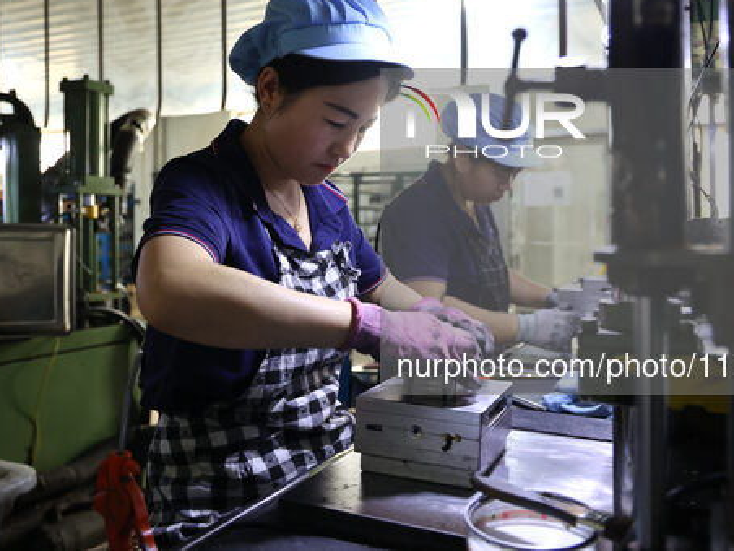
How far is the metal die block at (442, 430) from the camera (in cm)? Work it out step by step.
Edge pixels: (354, 433), (509, 433)
Physical size ≈ 19.9 cm
Apparent size = 509 - 354 = 155 px
Focal length ≈ 660 px
Depth = focal length · physical size / apparent size = 660 · 19.9 / 155 = 84.7 cm
